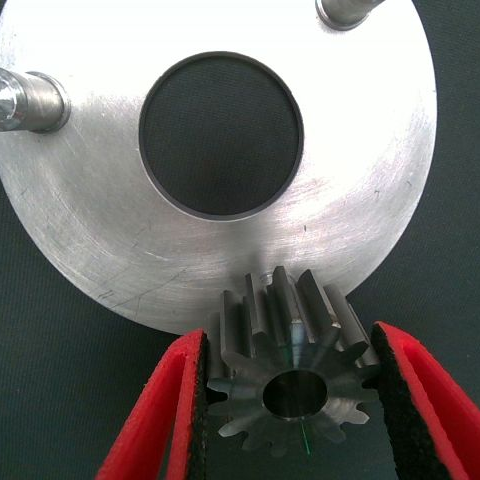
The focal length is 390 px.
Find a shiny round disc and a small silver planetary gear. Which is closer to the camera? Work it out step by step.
Shiny round disc: at (82, 230), depth ≈ 12.6 cm
Small silver planetary gear: at (290, 385), depth ≈ 9.1 cm
Comparison: 9.1 < 12.6
Closer to the camera: small silver planetary gear
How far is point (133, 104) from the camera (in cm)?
11.6
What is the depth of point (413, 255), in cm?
14.1
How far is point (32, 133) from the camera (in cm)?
11.5
